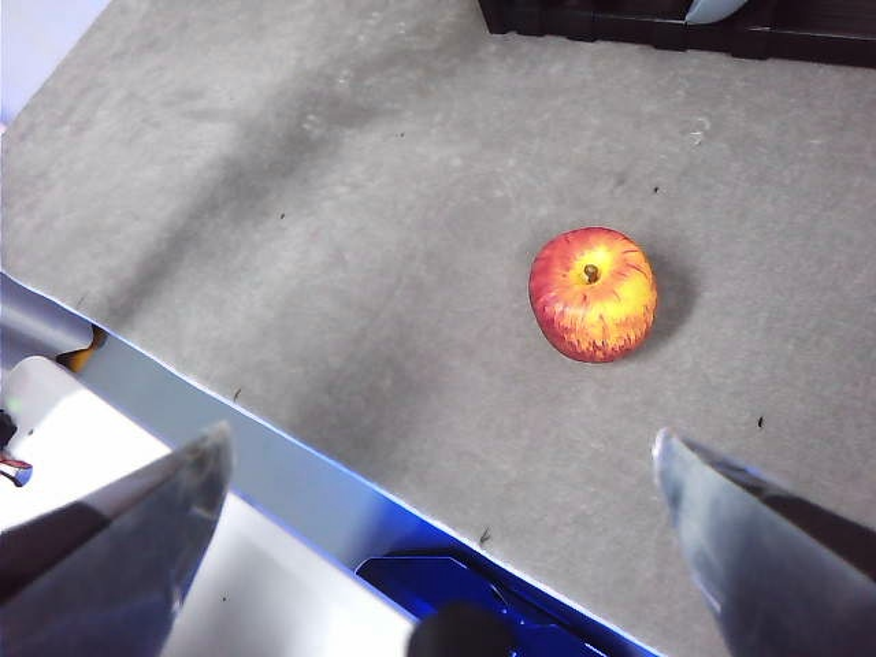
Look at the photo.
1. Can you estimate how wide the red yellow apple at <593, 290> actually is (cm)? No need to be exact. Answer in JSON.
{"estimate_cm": 7}
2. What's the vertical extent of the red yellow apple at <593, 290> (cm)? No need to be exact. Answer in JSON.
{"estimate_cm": 6}
